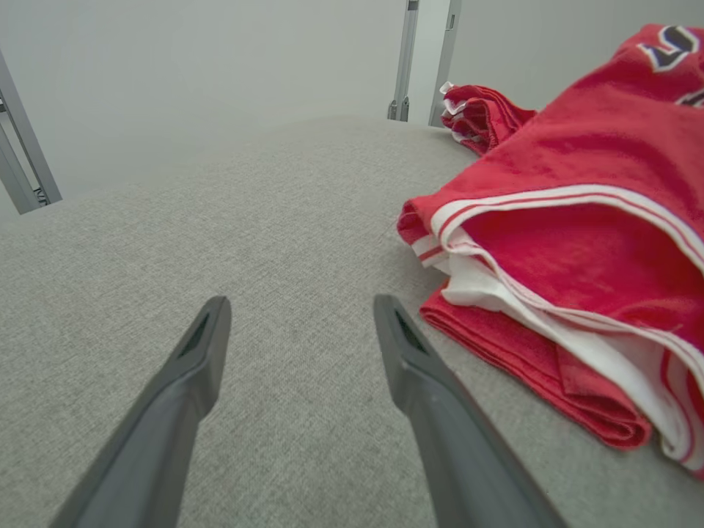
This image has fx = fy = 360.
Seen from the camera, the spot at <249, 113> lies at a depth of 29.5 in.
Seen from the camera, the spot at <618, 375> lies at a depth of 5.9 in.
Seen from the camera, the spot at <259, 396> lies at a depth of 5.5 in.
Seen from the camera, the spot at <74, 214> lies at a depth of 9.9 in.
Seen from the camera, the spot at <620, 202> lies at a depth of 6.6 in.
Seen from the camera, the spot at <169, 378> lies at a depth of 2.7 in.
